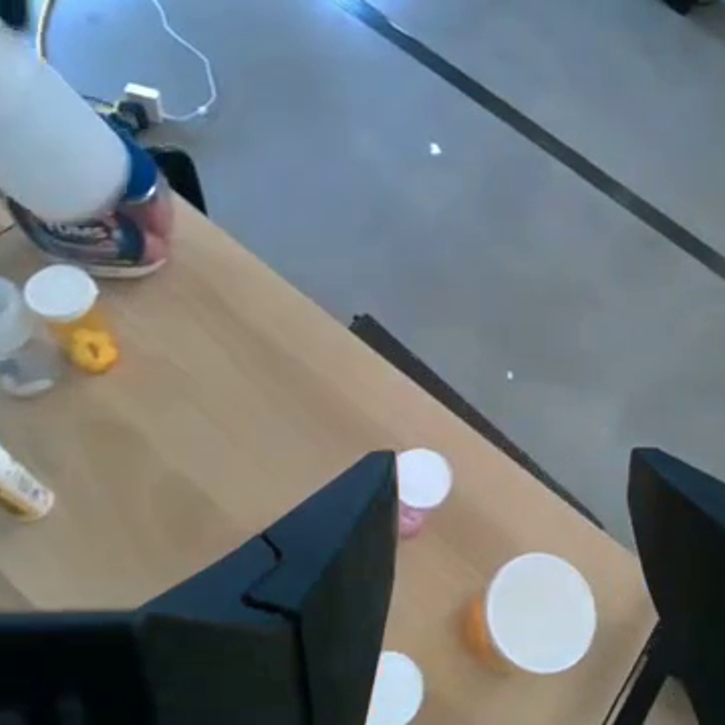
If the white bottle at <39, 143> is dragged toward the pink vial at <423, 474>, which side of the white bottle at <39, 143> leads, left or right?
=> right
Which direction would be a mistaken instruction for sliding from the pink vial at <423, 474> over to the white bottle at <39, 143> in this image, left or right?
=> right
